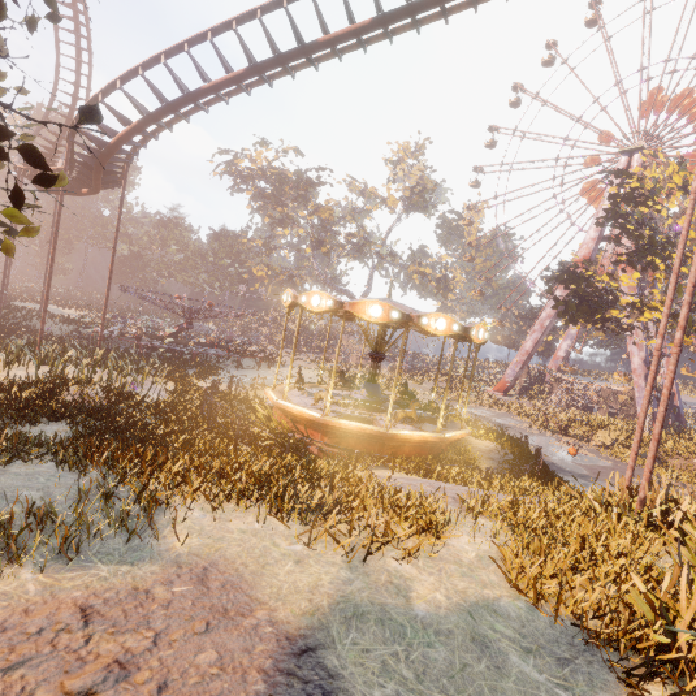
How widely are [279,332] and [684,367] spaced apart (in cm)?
4819

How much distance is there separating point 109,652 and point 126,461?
10.8 feet

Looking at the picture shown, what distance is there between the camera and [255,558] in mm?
5029

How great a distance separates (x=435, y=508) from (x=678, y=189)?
101 ft

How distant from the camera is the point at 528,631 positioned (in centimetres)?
447

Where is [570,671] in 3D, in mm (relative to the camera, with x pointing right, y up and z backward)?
(2217, -3219, -3959)

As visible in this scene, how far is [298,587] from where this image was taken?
462 centimetres

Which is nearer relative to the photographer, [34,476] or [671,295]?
[34,476]

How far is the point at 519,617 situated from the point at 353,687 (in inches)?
92.7

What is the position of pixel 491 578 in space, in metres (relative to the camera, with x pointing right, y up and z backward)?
(1.94, -3.10, -5.44)

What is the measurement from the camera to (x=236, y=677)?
3369 mm

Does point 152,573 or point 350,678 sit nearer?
point 350,678

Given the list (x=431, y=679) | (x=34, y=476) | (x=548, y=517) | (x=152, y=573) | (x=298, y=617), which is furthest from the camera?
(x=548, y=517)

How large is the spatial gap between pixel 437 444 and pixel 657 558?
7285 millimetres

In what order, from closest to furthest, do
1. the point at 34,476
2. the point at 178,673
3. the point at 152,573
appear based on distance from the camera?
1. the point at 178,673
2. the point at 152,573
3. the point at 34,476

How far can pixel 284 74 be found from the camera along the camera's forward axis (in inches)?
609

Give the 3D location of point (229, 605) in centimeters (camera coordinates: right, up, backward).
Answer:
(-117, -257, -417)

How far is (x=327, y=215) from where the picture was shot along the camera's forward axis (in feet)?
196

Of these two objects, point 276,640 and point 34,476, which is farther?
point 34,476

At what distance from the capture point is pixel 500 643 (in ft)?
13.8

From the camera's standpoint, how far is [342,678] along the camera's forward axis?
3.50 metres

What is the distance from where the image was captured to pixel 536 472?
14.2 metres

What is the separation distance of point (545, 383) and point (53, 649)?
49.4m
